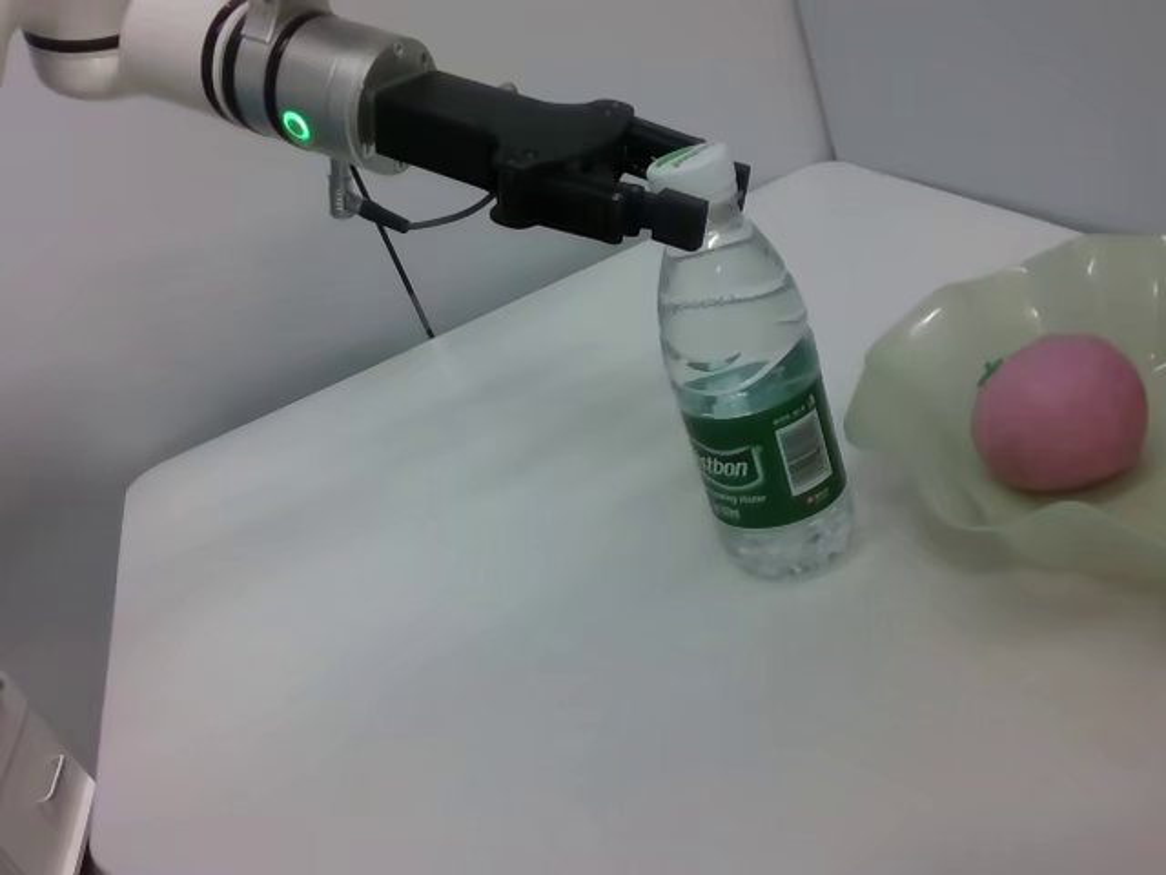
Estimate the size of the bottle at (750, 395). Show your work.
Actual size ≈ 18.4 cm
Opposite edges: (688, 147), (795, 575)
Size in the image = √((795 − 688)² + (575 − 147)²) = 441 px
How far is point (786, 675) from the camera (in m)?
0.421
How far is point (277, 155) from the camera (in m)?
0.801
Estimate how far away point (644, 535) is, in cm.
53.0
